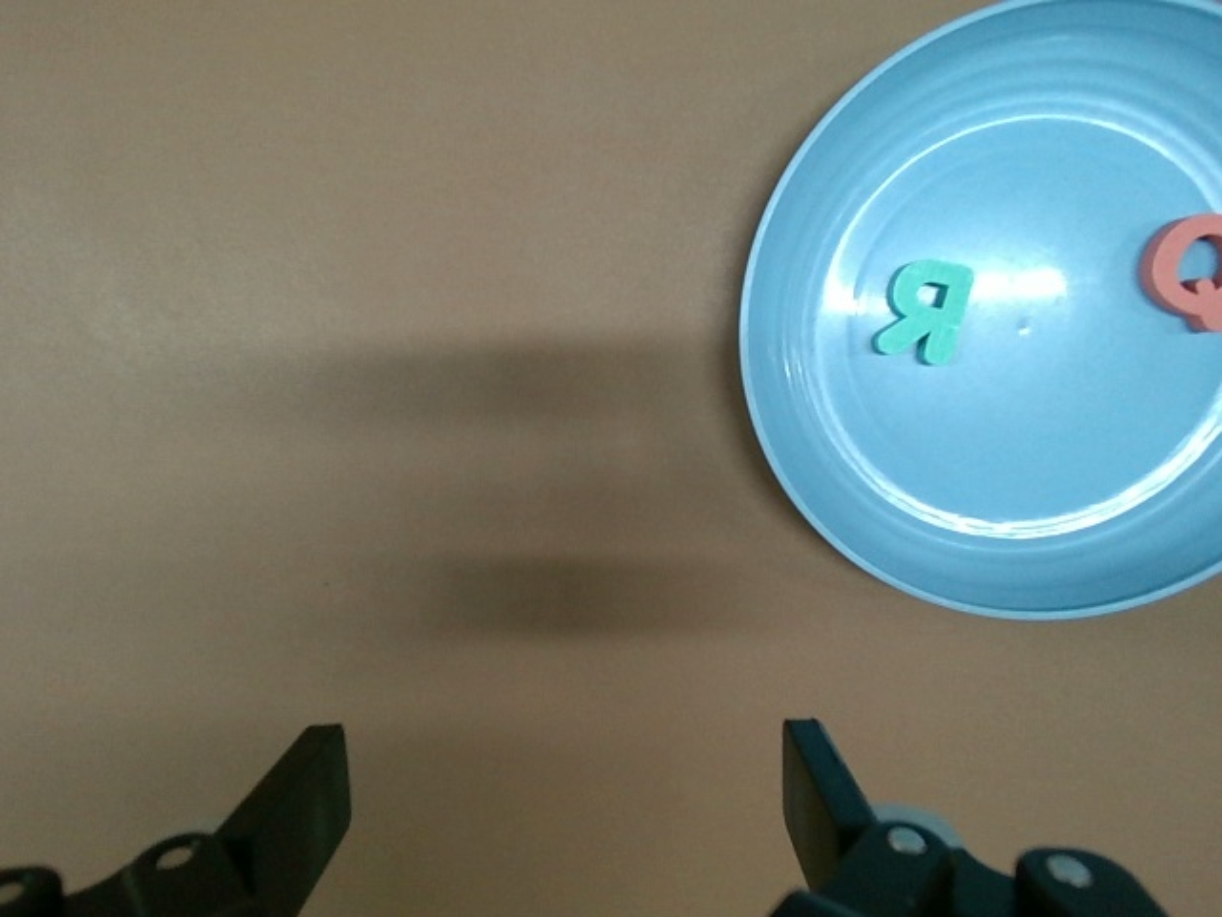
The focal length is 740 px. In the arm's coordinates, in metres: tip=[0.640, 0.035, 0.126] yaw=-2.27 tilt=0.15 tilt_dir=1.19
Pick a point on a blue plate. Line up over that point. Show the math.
Blue plate: at (1033, 476)
Where the gripper would land: (631, 560)
Error right in the picture ~ 0.144 m
Error up in the picture ~ 0.036 m
Picture right, in the arm's axes = (cos(yaw), sin(yaw)) = (cos(-2.27), sin(-2.27)) = (-0.644, -0.765)
Picture up, in the arm's axes = (-sin(yaw), cos(yaw)) = (0.765, -0.644)
Move = error right * picture right + error up * picture up = 0.144 * (-0.644, -0.765) + 0.036 * (0.765, -0.644) = (-0.065, -0.133) m
Goal = tip + move = (0.640, 0.035) + (-0.065, -0.133) = (0.575, -0.098) m
Length of the move = sqrt((-0.065)**2 + (-0.133)**2) = 0.148 m
Lined up before the move (within 0.02 m)? 0.148 >= 0.02, so no
